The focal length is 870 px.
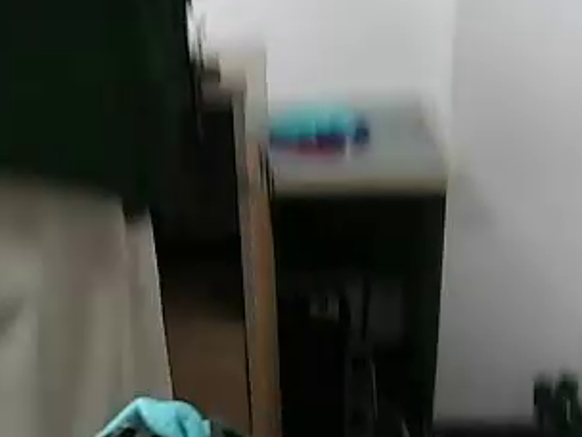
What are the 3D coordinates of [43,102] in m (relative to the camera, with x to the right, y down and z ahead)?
(-0.181, -0.085, 0.636)

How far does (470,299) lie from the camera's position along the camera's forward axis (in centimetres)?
133.3

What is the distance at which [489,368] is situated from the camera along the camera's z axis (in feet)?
4.498

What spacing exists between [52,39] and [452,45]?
0.708m

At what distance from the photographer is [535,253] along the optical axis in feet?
4.203

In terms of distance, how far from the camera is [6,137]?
63.0cm

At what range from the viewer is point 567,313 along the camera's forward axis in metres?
1.304

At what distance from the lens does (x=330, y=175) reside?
45.50 inches

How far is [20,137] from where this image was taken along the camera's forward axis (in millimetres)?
633

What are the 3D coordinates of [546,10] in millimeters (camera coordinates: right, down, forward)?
(325, -264, 1159)

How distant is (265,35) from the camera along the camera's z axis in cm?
132.6

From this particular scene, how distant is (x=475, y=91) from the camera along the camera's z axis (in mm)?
1223

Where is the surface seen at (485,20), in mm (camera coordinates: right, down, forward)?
(255, -259, 1188)

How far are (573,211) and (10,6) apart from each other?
2.857 ft
